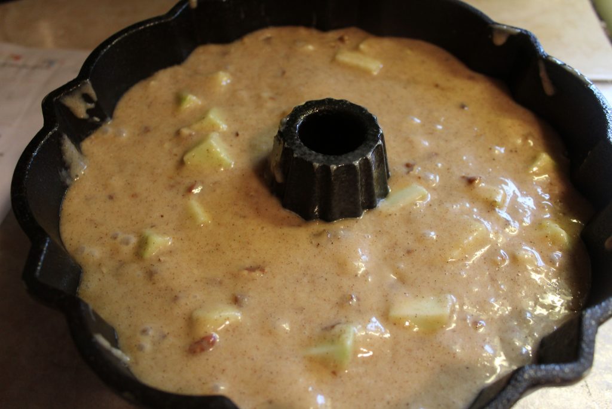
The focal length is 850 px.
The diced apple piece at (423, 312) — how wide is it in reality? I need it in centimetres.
1.3 cm
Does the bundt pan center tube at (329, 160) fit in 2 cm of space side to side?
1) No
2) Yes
1) No
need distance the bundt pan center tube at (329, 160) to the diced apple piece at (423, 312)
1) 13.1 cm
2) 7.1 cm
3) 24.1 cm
2) 7.1 cm
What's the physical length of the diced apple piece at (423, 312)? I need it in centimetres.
2.4 cm
